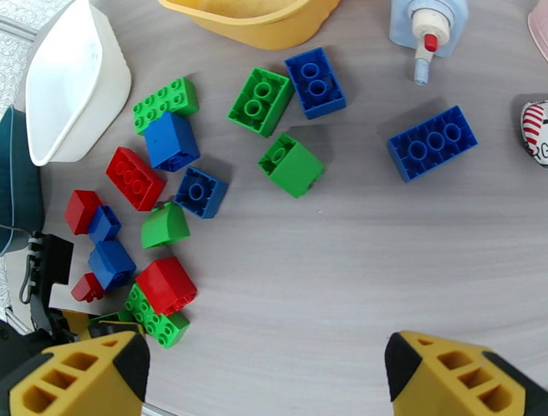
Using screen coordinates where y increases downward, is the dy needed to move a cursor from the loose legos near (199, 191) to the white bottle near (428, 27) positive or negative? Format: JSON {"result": "negative"}
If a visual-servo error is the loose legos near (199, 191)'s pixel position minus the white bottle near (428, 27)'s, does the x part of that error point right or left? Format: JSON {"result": "left"}
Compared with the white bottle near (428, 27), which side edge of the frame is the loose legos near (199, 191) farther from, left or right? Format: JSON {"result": "right"}
